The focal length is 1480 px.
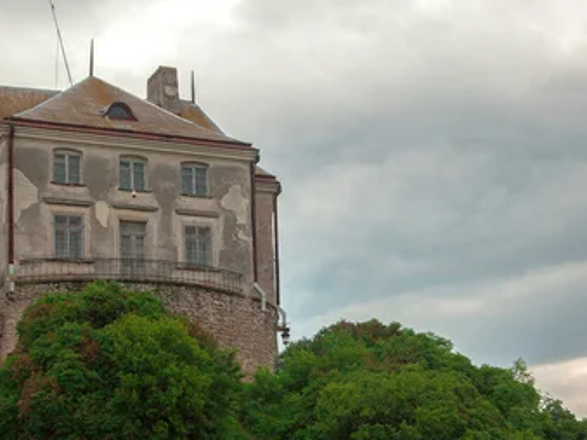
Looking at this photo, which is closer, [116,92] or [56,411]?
[56,411]

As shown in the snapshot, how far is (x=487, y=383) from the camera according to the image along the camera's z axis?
44.2 m

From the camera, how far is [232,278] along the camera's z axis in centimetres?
5090

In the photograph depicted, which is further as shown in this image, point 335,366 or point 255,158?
point 255,158

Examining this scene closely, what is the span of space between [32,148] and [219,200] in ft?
22.3

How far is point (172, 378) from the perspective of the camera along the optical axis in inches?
1561

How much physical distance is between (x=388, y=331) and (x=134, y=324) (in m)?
11.8

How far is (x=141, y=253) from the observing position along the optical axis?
166 ft

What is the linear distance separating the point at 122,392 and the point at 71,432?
66.4 inches

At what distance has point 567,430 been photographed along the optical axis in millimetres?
45125

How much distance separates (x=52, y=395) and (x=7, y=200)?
11.8 meters

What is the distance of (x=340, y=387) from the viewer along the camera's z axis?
132 feet

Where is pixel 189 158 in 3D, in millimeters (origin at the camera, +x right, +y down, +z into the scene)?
(-3654, -2161, 52218)

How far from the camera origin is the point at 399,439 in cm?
3825

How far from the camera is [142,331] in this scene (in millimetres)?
40629

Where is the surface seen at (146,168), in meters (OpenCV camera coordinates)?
(-5.11, -1.77, 51.52)

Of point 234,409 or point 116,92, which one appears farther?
point 116,92

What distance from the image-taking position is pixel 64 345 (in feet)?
133

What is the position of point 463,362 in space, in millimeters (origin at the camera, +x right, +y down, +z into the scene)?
(5123, 4314, 44813)

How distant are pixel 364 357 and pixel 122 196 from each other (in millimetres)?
11595

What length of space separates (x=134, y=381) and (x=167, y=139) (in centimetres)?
1417
